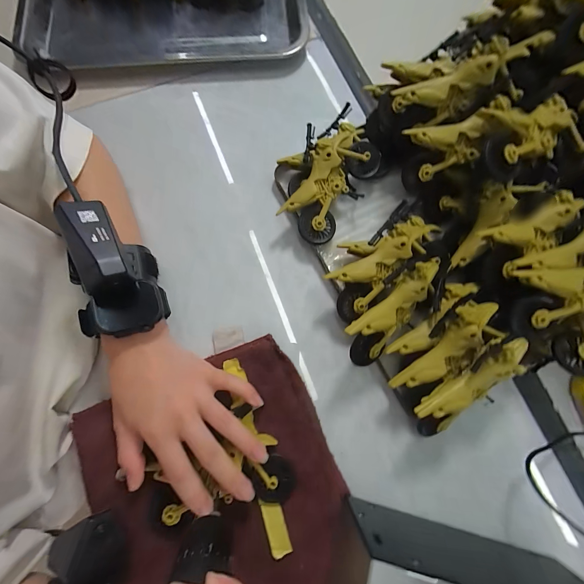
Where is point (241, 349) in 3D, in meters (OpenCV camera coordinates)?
(-0.049, 0.055, 0.265)

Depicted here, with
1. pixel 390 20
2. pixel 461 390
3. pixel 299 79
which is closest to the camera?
pixel 461 390

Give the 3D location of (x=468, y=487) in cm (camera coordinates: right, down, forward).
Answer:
(15.9, 17.5, 24.8)

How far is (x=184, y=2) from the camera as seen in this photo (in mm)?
353

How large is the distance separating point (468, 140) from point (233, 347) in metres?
0.29

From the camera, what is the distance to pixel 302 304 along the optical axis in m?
0.29

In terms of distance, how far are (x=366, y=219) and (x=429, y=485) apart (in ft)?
0.85

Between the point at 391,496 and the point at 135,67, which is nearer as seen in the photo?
the point at 391,496

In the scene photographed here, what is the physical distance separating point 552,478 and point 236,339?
12.30 inches

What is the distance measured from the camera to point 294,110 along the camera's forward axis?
0.33 meters

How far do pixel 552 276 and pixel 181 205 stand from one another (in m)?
0.35

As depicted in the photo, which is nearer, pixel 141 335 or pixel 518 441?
pixel 141 335

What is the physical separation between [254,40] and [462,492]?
55.2cm

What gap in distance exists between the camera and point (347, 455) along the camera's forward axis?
24.8 centimetres

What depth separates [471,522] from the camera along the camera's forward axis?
9.29 inches

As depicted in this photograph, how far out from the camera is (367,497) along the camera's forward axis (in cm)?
23.7

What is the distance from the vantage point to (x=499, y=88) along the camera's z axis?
0.24 metres

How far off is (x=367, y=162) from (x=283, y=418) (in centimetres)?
27.5

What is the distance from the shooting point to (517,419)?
26.1 centimetres

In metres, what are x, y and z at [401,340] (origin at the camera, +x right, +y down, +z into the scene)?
(0.098, 0.044, 0.248)

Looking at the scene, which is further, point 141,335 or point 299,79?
point 299,79

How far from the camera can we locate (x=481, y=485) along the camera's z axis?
24.8 centimetres

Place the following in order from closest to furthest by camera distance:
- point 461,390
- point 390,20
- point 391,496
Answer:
point 461,390
point 391,496
point 390,20
